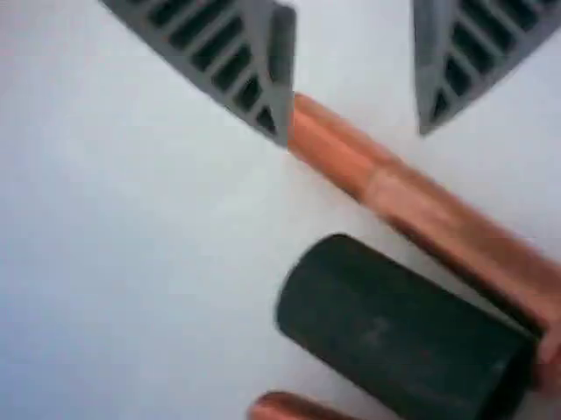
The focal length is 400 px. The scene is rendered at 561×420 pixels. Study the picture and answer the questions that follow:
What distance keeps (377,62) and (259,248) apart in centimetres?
7.6

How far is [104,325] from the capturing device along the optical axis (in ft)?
0.47

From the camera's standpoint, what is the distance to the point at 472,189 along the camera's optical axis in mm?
156

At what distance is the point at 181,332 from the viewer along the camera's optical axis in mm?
151

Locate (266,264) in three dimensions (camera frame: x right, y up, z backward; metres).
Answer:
(-0.002, -0.022, -0.149)

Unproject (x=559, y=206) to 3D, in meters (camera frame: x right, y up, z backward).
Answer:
(0.119, -0.001, -0.165)

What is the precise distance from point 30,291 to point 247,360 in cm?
8.4

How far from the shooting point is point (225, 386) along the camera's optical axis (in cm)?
16.4

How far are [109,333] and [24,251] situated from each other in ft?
0.14

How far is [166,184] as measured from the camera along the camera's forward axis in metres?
0.13

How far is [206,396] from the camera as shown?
16.4 cm

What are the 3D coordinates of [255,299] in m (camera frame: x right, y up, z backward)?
(-0.006, -0.036, -0.153)

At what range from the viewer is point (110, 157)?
125 millimetres

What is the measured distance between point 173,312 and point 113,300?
0.071ft

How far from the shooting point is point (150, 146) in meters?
0.13

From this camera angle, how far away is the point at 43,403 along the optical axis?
0.494 ft

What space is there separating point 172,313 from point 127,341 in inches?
0.77

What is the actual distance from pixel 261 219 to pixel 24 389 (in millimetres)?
108
